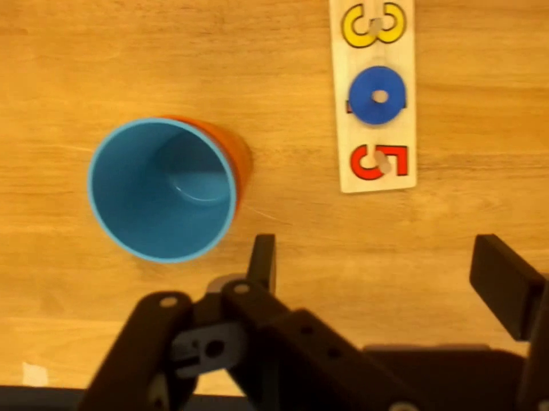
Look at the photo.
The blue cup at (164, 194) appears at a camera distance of 31.0 centimetres.
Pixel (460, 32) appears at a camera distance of 27.6 centimetres.
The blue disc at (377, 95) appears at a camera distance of 27.3 centimetres.
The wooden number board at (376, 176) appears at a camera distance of 29.8 centimetres.
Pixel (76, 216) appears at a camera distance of 35.3 centimetres.
